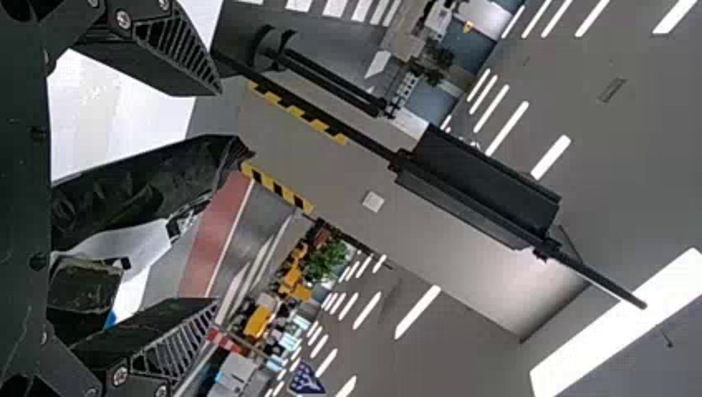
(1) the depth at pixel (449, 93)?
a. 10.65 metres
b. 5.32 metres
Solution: a
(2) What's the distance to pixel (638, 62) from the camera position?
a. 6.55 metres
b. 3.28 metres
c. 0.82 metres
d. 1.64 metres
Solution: b
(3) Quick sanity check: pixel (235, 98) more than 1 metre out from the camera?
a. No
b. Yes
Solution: b
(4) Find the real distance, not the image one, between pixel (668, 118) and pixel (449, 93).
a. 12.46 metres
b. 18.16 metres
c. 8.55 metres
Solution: c
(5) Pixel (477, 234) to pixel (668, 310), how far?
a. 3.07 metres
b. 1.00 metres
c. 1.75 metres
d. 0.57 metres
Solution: b
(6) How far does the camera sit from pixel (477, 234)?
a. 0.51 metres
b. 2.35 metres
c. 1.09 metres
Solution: b
